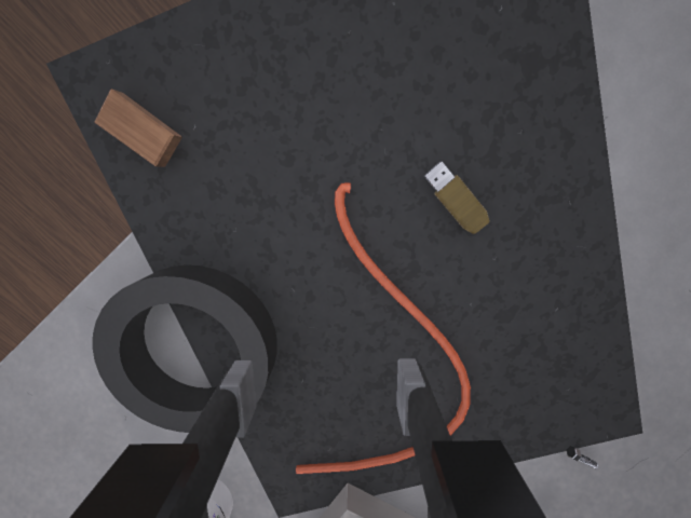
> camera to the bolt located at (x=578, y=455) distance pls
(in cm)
Around 22.7 centimetres.
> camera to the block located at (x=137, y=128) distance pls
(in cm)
Around 17.4 centimetres.
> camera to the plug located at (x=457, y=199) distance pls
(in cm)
Around 18.2 centimetres.
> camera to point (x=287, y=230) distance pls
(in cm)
Around 19.8 centimetres.
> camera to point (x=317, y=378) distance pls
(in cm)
Around 22.5 centimetres.
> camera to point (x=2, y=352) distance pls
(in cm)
Around 107.4 centimetres.
